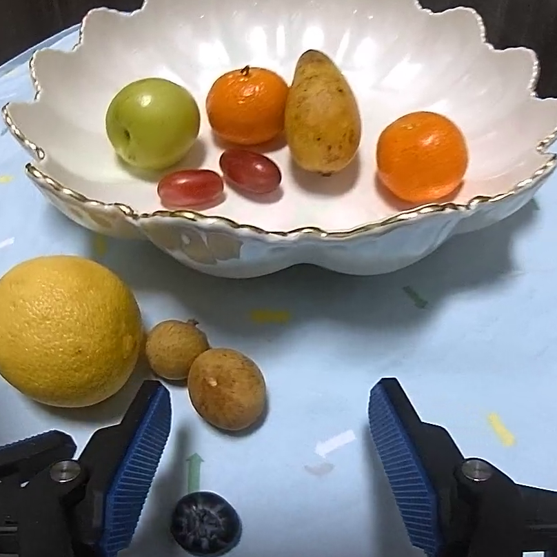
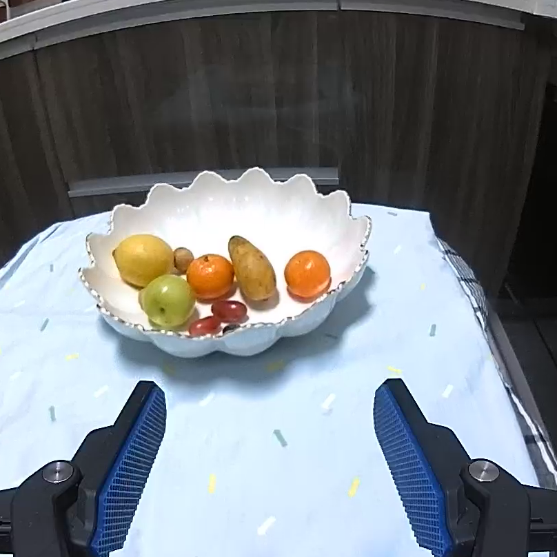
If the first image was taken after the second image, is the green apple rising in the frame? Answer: Yes.
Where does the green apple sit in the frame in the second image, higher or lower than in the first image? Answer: Lower.
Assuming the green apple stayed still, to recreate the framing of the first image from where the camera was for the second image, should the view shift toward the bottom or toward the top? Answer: Toward the bottom.
